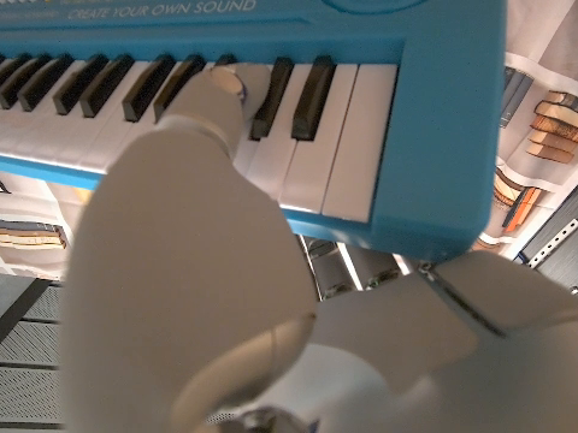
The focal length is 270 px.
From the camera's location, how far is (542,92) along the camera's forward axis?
45.9 cm

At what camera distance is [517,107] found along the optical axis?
0.49 meters

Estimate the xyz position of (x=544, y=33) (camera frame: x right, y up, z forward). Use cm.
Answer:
(41.8, 27.5, 42.7)

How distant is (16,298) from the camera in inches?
56.00

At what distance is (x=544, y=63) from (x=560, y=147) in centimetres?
15.7

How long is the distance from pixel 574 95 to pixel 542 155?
3.95 inches

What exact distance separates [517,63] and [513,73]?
1.7 centimetres

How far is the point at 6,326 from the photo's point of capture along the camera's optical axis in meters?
1.31

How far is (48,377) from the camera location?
119.6 cm

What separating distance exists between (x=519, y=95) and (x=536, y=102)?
1.17 inches

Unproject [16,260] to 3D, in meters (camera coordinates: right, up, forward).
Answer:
(-0.698, -0.105, 0.716)

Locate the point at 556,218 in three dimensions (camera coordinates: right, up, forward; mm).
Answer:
(1440, -11, 1380)

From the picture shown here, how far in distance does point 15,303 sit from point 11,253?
103.3 cm

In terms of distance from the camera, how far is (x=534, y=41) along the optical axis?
0.44 meters

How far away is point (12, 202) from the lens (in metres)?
0.63

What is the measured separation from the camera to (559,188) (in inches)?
22.05

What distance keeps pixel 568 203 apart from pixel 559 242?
7.46 inches

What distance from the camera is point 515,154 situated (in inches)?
20.43
